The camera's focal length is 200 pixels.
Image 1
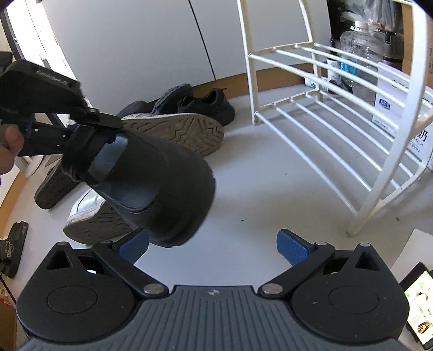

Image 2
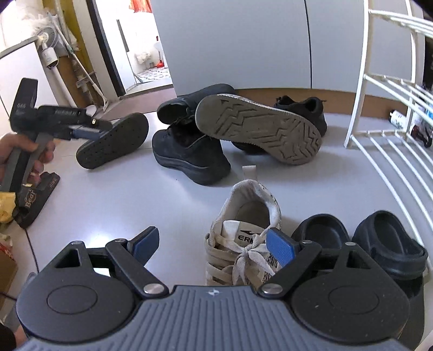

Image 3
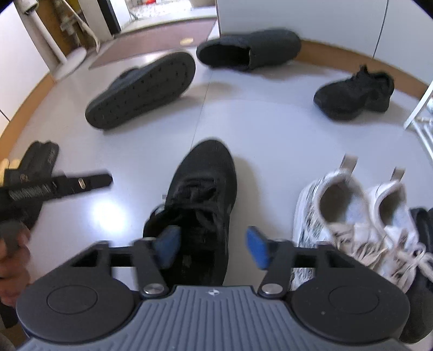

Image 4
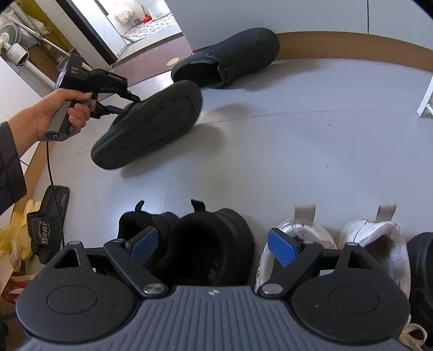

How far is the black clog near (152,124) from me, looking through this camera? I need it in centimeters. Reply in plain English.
The black clog near (152,124) lies at roughly 37.6 cm from the camera.

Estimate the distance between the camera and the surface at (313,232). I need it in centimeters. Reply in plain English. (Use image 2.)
The surface at (313,232) lies at roughly 26.7 cm from the camera.

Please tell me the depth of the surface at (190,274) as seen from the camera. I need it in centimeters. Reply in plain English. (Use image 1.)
The estimated depth of the surface at (190,274) from the camera is 32.6 cm.

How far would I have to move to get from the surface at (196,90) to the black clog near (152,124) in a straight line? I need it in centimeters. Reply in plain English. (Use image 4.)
The surface at (196,90) and the black clog near (152,124) are 11.0 cm apart.

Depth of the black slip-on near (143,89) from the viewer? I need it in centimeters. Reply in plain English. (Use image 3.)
The black slip-on near (143,89) has a depth from the camera of 40.0 cm.

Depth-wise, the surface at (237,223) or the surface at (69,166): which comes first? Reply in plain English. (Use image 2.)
Between the surface at (237,223) and the surface at (69,166), the one more in the foreground is the surface at (237,223).

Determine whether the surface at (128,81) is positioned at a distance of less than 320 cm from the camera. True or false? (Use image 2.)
true

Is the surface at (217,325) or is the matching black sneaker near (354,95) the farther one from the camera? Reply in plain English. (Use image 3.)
Of the surface at (217,325) and the matching black sneaker near (354,95), the camera is farther from the matching black sneaker near (354,95).

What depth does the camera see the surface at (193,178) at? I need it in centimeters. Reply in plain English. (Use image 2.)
From the lens, the surface at (193,178) is about 46.2 cm away.

